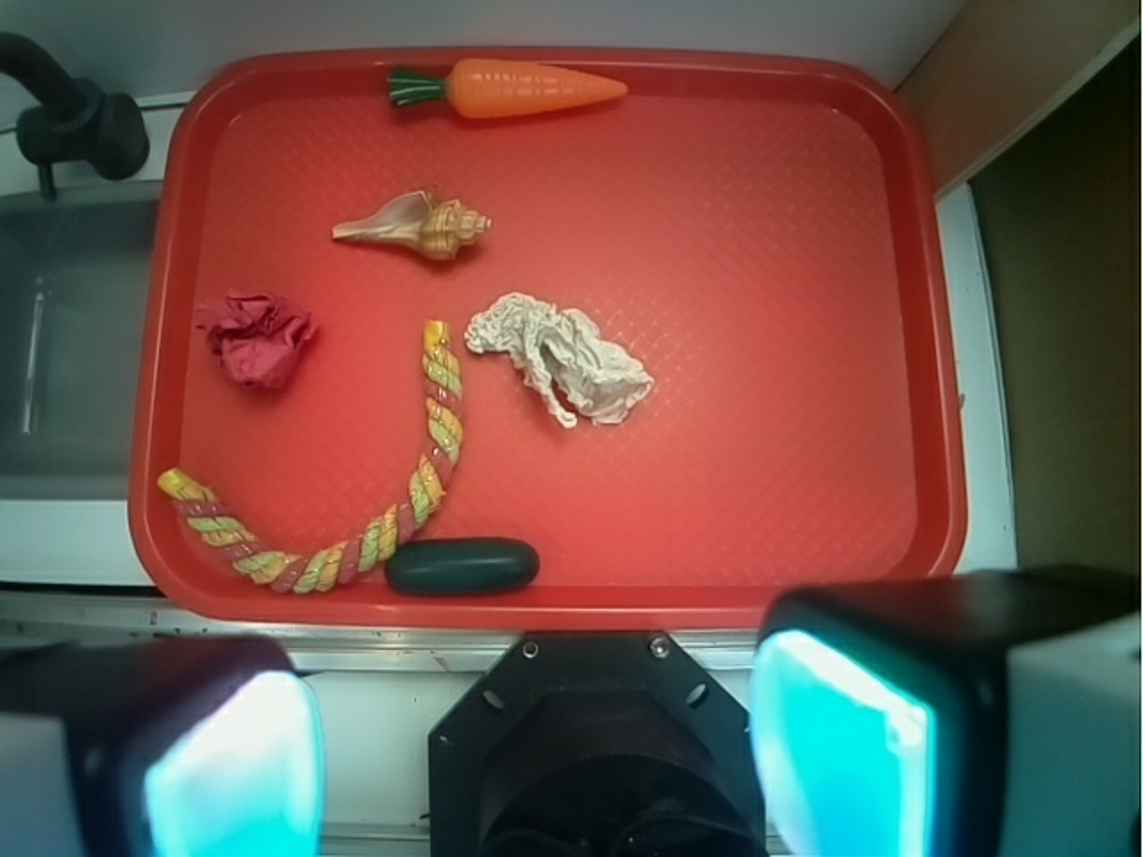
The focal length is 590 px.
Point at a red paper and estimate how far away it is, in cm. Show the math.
Location: (256, 329)
Endpoints: (225, 373), (270, 293)
Apparent size = sqrt((270 - 225)^2 + (373 - 293)^2) = 92 px
Actual size ≈ 4.4 cm
Distance from the camera = focal length * actual size / apparent size = 590 * 4.4 / 92 = 28.2 cm
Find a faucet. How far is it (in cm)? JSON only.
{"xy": [81, 124], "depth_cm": 28.2}
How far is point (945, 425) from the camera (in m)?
0.28
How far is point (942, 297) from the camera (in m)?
0.29
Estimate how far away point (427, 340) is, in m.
0.29
